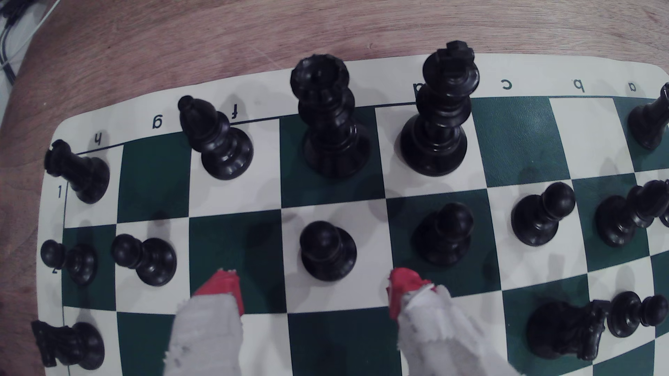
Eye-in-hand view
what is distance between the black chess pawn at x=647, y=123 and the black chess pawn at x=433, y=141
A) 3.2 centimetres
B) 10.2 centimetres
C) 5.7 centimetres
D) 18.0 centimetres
B)

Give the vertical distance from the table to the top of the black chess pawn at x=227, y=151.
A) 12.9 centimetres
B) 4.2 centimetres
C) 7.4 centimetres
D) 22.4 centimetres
B)

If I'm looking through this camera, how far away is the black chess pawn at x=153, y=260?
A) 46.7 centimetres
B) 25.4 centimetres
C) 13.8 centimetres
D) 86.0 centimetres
C)

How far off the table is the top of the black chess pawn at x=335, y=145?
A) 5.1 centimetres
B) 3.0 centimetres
A)

